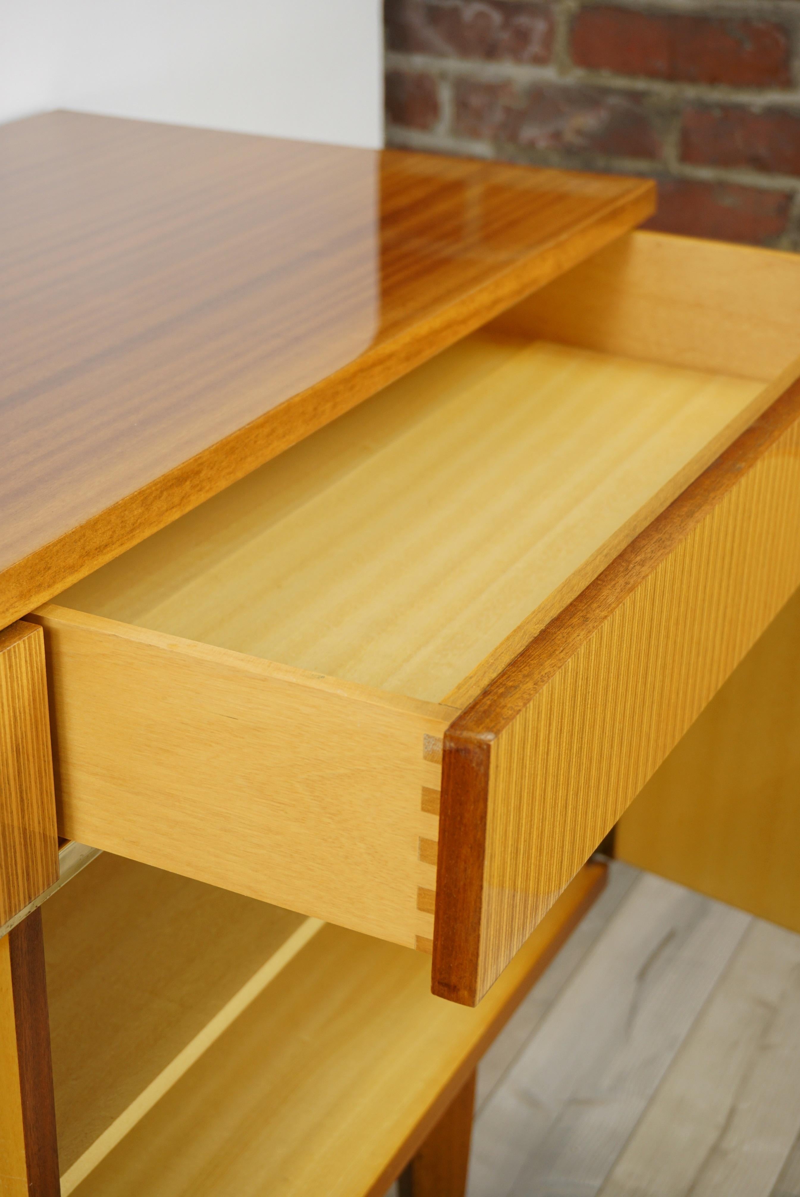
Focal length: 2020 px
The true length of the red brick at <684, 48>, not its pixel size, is 20 cm.
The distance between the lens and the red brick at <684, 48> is 186 cm.
